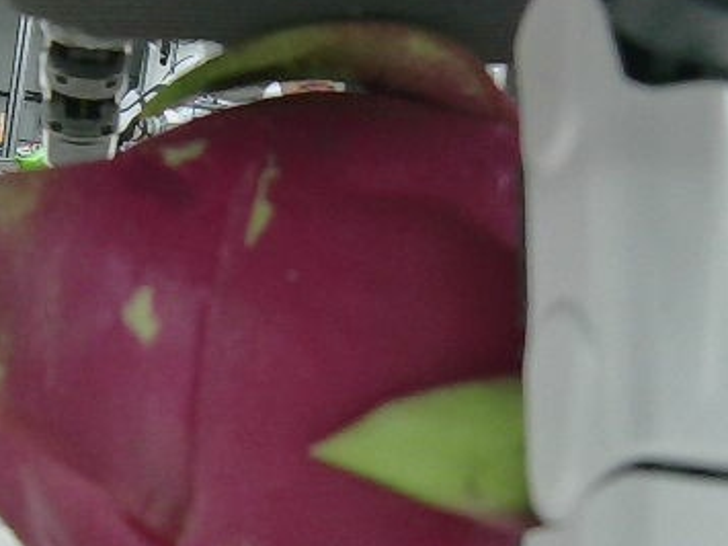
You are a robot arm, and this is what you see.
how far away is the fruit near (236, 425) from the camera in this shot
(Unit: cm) about 9.7 centimetres
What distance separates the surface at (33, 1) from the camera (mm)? about 103 millimetres
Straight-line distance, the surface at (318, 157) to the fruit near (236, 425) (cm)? about 3.0 centimetres
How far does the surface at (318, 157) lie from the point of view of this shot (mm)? about 101 millimetres
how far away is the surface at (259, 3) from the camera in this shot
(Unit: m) about 0.103 metres
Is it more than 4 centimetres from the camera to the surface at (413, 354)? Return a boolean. true
